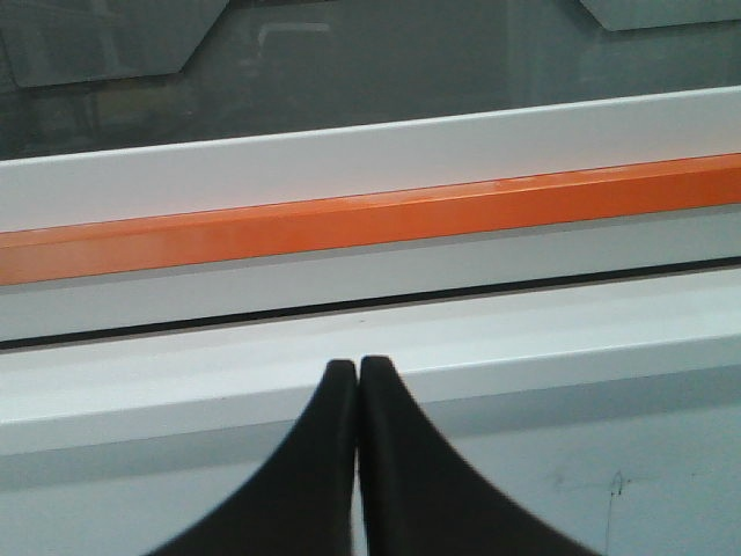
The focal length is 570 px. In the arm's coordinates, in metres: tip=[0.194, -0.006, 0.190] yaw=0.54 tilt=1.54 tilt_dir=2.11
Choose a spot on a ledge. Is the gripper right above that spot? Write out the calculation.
Ledge: at (557, 330)
Going straight down, the gripper lands at: (371, 518)
Offset right in the picture: about 0.100 m
Offset up in the picture: about 0.157 m
Picture right, in the arm's axes = (cos(yaw), sin(yaw)) = (cos(0.54), sin(0.54)) = (0.858, 0.514)
Picture up, in the arm's axes = (-sin(yaw), cos(yaw)) = (-0.514, 0.858)
Move = offset right * picture right + offset up * picture up = 0.100 * (0.858, 0.514) + 0.157 * (-0.514, 0.858) = (0.005, 0.186) m
New position = tip + move = (0.194, -0.006) + (0.005, 0.186) = (0.199, 0.180) m
Distance to move = sqrt(0.005^2 + 0.186^2) = 0.186 m
Lined up (within 0.02 m)? 0.186 >= 0.02, so no
